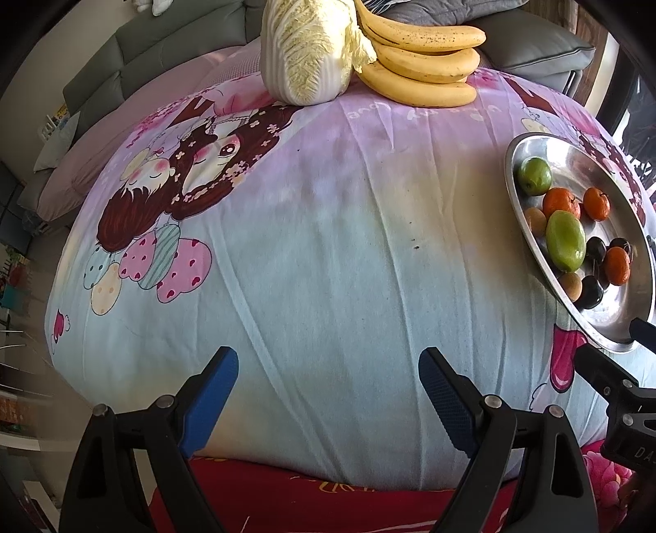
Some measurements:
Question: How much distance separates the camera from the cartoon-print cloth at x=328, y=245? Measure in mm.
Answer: 185

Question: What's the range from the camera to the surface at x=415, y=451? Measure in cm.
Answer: 12.4

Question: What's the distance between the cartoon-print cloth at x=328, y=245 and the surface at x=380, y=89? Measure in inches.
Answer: 8.5

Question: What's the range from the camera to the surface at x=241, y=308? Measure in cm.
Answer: 17.8

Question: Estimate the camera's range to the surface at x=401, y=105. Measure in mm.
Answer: 239

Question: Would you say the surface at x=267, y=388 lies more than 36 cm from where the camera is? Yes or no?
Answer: No.

